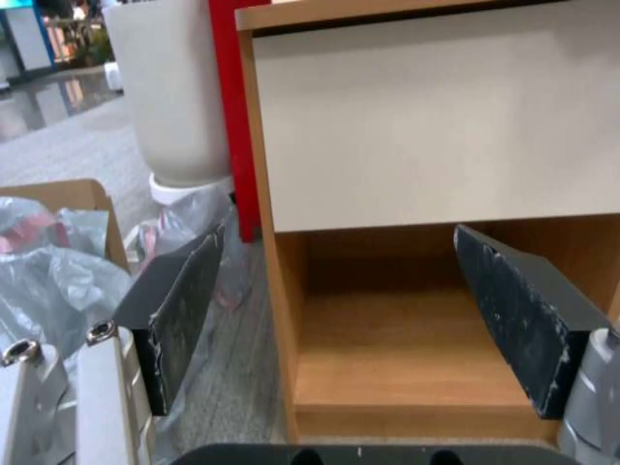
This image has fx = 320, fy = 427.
[request] Is point (x=477, y=64) more remote from the camera than point (x=137, y=54)?
A. No B. Yes
[reply] A. No
[request] which is nearer, point (x=278, y=126) or point (x=492, y=421)
A. point (x=278, y=126) B. point (x=492, y=421)
[reply] A. point (x=278, y=126)
[request] Straight-line distance, point (x=492, y=421) to point (x=477, y=64)?
A. 51.0 centimetres B. 24.8 centimetres C. 17.3 centimetres D. 35.6 centimetres
[reply] D. 35.6 centimetres
[request] Not the pixel distance, the real one: how far is point (x=529, y=227) from point (x=278, y=126)?
A. 44.8 centimetres B. 64.7 centimetres C. 21.5 centimetres D. 31.0 centimetres
[reply] A. 44.8 centimetres
